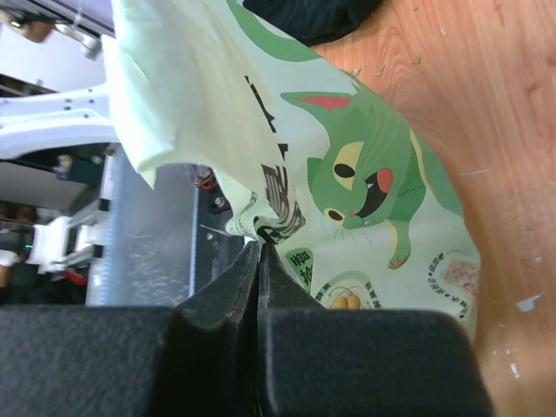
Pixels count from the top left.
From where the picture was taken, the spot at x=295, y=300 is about 8.4 cm away.
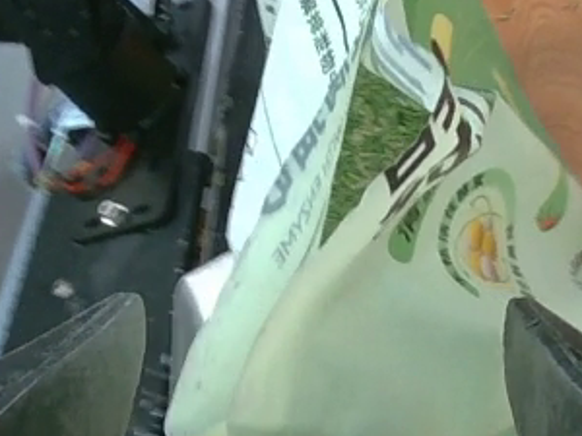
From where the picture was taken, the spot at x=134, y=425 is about 36.5 cm away.
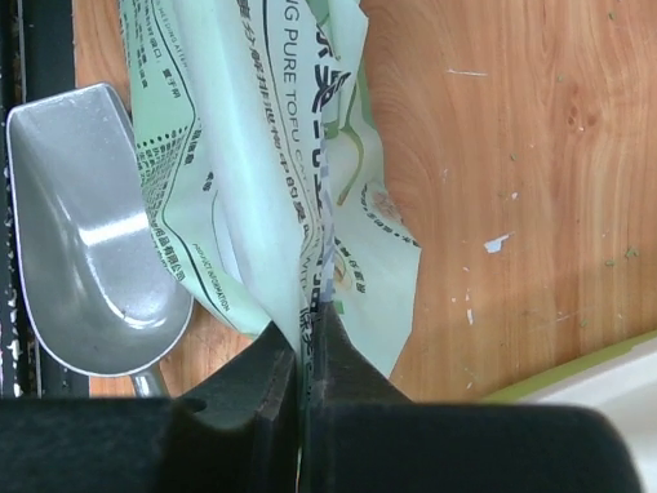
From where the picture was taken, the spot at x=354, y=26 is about 15.6 cm away.
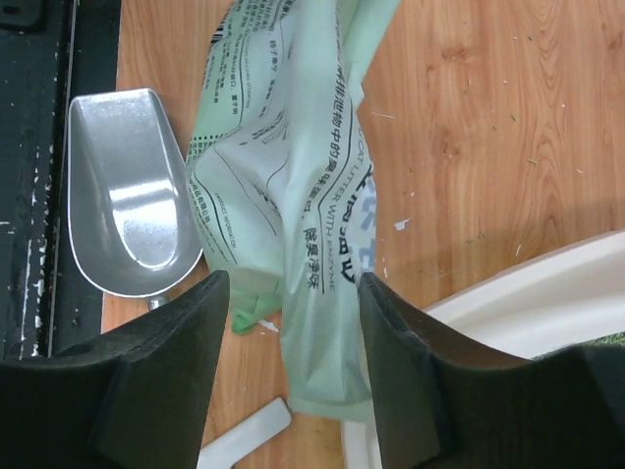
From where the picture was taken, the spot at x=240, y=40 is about 20.1 cm away.
